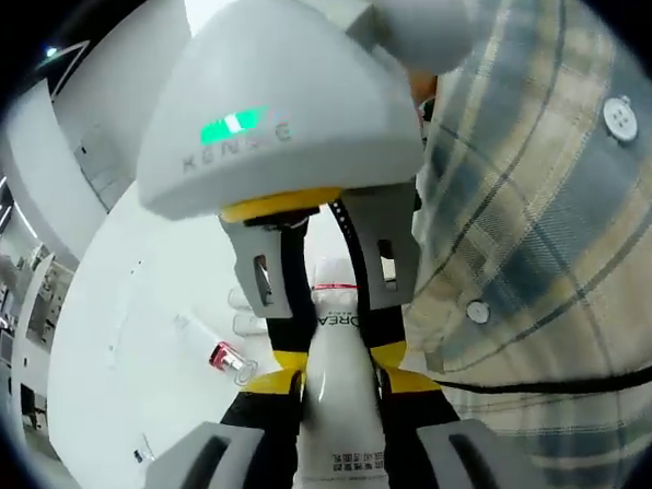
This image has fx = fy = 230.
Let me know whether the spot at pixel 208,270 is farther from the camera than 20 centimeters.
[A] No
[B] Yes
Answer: B
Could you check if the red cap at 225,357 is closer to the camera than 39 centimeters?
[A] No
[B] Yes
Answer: B
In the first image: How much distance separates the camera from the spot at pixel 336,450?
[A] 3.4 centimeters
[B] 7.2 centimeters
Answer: B
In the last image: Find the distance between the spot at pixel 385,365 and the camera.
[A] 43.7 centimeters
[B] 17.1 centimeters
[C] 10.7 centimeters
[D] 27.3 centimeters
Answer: C
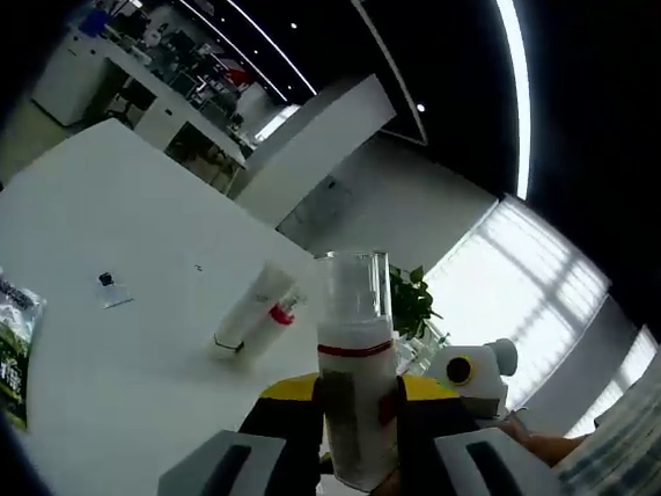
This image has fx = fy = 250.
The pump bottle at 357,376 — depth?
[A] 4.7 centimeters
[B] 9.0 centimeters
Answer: B
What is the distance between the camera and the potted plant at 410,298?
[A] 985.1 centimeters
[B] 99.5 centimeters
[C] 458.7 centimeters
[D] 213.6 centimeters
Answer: B
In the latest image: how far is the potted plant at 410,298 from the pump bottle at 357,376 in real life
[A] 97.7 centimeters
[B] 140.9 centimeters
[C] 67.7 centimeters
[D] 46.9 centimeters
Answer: A
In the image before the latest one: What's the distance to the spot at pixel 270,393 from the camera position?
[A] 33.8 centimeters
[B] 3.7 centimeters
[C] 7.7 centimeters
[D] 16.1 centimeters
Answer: C
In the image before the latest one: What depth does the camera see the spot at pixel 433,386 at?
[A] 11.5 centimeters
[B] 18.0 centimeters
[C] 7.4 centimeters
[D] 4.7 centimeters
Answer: C
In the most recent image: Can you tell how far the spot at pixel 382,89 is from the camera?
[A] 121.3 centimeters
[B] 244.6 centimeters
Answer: B
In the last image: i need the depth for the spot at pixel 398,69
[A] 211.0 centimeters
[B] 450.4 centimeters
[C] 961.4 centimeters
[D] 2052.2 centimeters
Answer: A
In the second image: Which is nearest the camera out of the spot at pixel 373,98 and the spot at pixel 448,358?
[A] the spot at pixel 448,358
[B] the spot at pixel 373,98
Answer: A
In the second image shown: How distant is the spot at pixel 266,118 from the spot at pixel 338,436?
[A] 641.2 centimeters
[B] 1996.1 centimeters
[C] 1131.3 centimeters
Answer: A
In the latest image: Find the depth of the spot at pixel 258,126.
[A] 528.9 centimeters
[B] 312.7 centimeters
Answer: A
